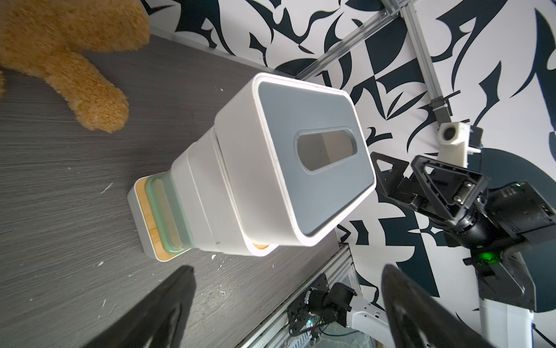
The brown teddy bear, left or right of the fingertips, and how much? [millimeters] No need to be exact. Answer in JSON. Use signs: + is right.
Answer:
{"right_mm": -276}
How far is the brown teddy bear in front of your fingers, counting only the direction they point? [millimeters] No need to be exact. Answer in JSON.
Answer:
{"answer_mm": 280}
Looking at this wrist-camera photo, should the end effector go up or down to be pointed right at the brown teddy bear? Answer in JSON.
Answer:
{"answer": "up"}
